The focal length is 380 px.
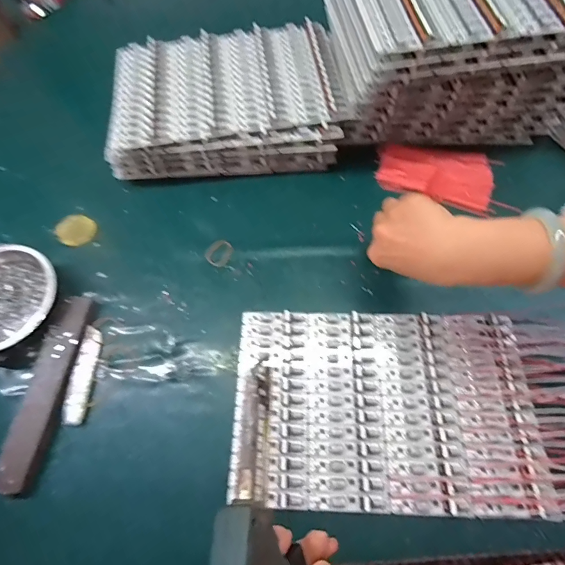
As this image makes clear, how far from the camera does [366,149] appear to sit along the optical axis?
1.756ft

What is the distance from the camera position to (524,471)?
13.64 inches

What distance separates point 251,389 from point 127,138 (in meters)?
0.366

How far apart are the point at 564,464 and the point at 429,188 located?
0.341 metres

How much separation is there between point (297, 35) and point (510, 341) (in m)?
0.497

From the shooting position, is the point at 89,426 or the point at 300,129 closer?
the point at 89,426

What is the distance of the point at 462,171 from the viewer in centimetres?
51.1

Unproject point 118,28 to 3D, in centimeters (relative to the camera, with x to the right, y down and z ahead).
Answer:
(-35.0, -54.3, 80.2)

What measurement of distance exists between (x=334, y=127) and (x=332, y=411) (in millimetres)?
342

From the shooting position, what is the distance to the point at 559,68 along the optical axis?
1.474ft

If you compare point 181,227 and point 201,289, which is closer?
point 201,289

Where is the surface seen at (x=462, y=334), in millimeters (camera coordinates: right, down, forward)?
(199, 58, 415)

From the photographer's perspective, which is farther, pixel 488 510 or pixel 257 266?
pixel 257 266

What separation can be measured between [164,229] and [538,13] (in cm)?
49.0

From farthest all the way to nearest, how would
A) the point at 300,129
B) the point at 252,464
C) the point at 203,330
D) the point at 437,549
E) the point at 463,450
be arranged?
the point at 300,129
the point at 203,330
the point at 463,450
the point at 437,549
the point at 252,464

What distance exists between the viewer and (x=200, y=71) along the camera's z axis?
510 millimetres

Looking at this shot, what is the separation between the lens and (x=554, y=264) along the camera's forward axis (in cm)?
28.4

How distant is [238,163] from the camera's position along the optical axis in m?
0.512

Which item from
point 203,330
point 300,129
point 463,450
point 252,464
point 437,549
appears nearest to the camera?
point 252,464

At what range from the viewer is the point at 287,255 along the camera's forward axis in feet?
1.541

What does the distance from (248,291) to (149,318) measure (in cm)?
11.9

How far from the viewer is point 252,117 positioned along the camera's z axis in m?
0.473

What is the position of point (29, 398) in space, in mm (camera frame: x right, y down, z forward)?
(-261, 120, 387)
